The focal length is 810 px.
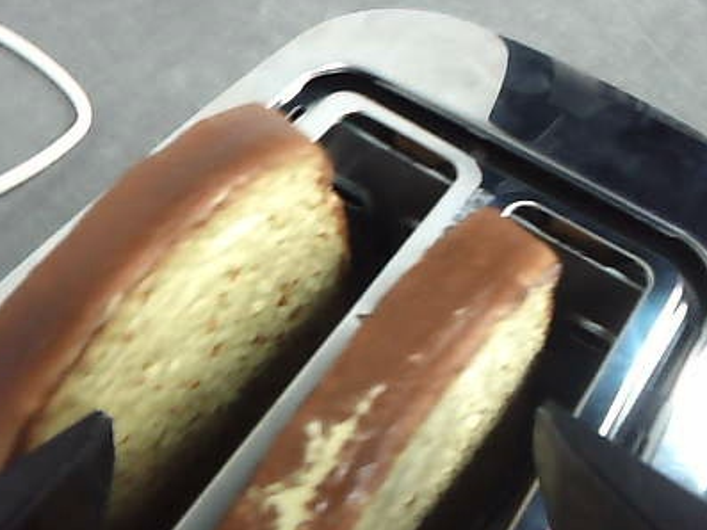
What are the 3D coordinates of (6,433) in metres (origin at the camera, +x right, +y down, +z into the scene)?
(-0.056, 0.027, 0.131)

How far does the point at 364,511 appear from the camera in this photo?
124mm

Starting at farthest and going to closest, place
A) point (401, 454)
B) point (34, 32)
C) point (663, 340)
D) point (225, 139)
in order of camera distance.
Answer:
point (34, 32), point (663, 340), point (225, 139), point (401, 454)

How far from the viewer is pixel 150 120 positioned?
45.6 centimetres

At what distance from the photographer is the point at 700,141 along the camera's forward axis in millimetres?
222

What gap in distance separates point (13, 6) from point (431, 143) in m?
0.392

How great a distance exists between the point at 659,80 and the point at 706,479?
1.260 feet

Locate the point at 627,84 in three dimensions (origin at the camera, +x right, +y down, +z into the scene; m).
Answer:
(0.168, -0.111, 0.500)

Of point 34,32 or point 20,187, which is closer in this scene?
point 20,187

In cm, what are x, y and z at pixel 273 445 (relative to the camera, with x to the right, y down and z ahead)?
(-1.3, 2.8, 12.7)

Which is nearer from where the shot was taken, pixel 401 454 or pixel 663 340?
pixel 401 454

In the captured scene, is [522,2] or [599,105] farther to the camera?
[522,2]

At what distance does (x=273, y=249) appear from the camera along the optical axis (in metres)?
0.175

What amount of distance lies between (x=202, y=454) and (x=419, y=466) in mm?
76

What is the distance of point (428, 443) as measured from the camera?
134 mm

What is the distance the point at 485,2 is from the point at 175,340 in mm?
438

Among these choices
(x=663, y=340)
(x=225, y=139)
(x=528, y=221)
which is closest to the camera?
(x=225, y=139)

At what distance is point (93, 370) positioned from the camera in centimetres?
13.9

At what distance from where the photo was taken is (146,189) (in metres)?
0.143

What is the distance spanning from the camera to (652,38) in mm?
525

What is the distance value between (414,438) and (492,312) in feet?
0.087

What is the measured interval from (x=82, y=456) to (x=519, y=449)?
3.92 inches

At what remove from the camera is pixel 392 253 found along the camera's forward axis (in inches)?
8.70
